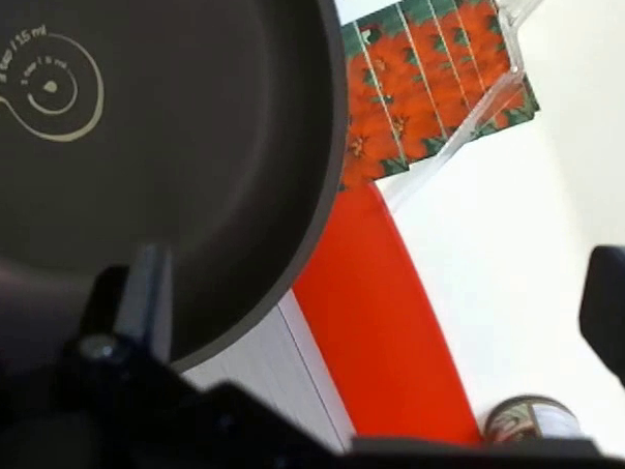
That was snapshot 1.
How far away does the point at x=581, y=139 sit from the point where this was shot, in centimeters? Somewhere near 56.2 cm.
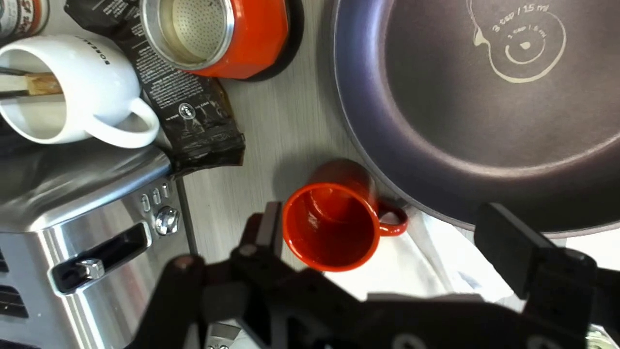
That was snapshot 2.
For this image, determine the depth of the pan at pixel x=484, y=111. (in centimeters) About 32.2 cm from the camera.
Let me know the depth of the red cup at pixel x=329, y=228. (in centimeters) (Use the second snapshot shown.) Approximately 39.5 cm.
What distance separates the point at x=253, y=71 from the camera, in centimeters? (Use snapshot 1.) 36.6 cm.
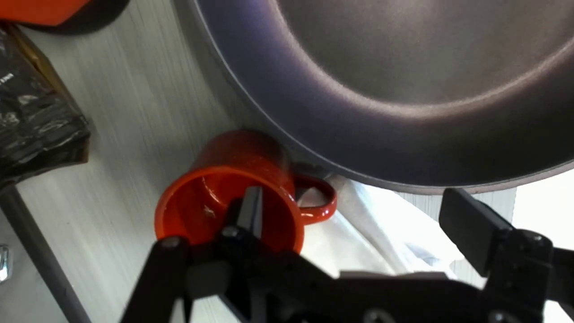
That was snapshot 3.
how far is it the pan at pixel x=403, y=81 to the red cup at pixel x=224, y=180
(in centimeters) Roughly 15.8 cm.
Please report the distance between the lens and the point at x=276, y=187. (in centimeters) Depth: 18.6 cm.
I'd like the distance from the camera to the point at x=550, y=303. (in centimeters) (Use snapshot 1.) That's 61.3 cm.
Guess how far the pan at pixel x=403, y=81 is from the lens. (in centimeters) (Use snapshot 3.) 23.3 cm from the camera.
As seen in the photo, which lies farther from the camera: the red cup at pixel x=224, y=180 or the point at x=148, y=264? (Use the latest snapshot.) That's the red cup at pixel x=224, y=180.
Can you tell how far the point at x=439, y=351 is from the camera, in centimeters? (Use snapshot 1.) 62.3 cm from the camera.
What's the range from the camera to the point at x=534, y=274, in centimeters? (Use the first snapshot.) Depth: 60.5 cm.
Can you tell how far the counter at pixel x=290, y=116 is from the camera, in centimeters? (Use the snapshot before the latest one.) Its depth is about 37.9 cm.
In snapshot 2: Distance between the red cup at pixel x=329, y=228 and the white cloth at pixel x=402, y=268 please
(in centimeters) They're about 8.8 cm apart.
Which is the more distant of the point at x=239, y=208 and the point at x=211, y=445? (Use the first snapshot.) The point at x=239, y=208.
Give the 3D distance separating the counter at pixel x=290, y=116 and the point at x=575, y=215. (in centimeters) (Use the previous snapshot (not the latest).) ~27.2 cm
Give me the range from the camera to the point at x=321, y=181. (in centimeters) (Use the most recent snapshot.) About 25.1 cm from the camera.
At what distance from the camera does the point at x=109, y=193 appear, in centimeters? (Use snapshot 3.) I'd estimate 28.7 cm.
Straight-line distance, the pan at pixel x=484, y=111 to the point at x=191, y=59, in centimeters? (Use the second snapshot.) Roughly 25.6 cm in a straight line.
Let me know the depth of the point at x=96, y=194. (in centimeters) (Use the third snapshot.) The camera is 28.8 cm from the point at x=96, y=194.
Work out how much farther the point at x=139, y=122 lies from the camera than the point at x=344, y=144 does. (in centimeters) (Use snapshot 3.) The point at x=139, y=122 is farther by 4.0 cm.
